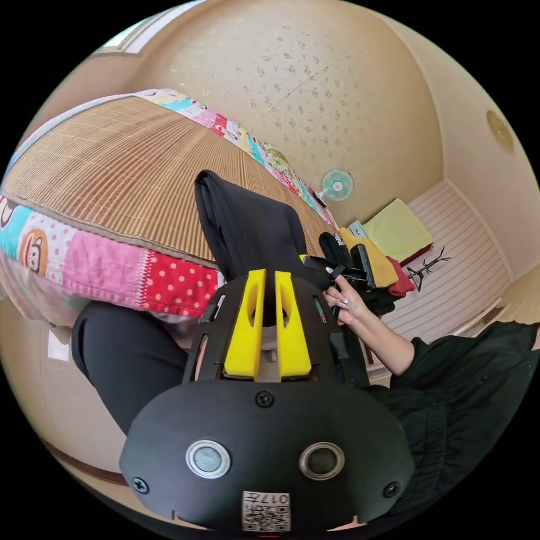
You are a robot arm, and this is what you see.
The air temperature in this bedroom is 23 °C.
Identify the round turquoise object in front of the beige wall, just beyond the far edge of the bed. It is a small electric fan.
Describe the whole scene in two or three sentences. A black gripper with yellow jaws is at a piece of folded black fabric beside a bed with a brown slatted mat and colorful patterned bedding. A person in dark clothes has a hand next to the gripper. Behind are a small turquoise fan, some yellow and red items and a patterned beige wall.
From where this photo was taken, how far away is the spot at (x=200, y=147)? Approx. 0.5 meters
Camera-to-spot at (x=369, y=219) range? Approx. 2.3 meters
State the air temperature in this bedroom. The air temperature in this bedroom is 23 °C.
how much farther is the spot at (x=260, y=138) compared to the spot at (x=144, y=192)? Approx. 1.0 meters
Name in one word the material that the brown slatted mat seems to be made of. Bamboo
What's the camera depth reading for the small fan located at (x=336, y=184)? Approx. 1.5 meters
